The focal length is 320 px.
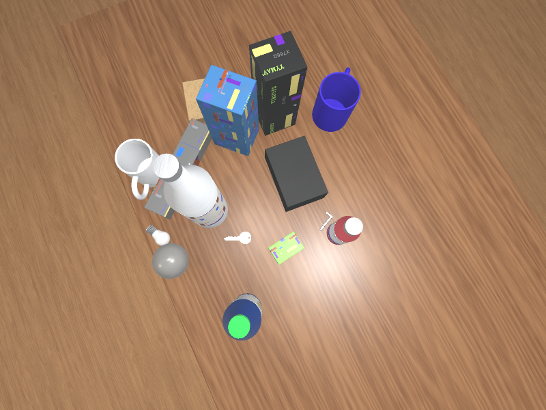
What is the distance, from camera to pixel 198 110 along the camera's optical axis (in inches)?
27.21

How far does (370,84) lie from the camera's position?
73.4 cm

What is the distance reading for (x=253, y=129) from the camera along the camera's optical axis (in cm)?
64.2

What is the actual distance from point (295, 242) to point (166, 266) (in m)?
0.248

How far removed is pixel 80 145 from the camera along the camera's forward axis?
1458mm

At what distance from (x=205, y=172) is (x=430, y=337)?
534mm

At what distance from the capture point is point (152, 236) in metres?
0.644

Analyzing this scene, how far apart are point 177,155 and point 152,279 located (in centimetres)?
87.2

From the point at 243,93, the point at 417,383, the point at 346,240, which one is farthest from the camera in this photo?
the point at 417,383

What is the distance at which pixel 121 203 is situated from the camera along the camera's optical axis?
4.637ft

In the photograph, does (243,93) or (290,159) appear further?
(290,159)

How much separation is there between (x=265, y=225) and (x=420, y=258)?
326mm

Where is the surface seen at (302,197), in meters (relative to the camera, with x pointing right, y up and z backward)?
(0.057, 0.015, -0.626)

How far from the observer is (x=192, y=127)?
26.26 inches

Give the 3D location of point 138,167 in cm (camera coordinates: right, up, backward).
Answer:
(-28.2, 8.0, -68.2)

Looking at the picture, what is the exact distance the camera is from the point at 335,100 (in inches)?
28.37

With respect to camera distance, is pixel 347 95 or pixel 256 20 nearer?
pixel 347 95

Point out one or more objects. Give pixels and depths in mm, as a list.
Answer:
- mug [135, 161]: 661 mm
- bottle [345, 230]: 556 mm
- bulb [158, 236]: 633 mm
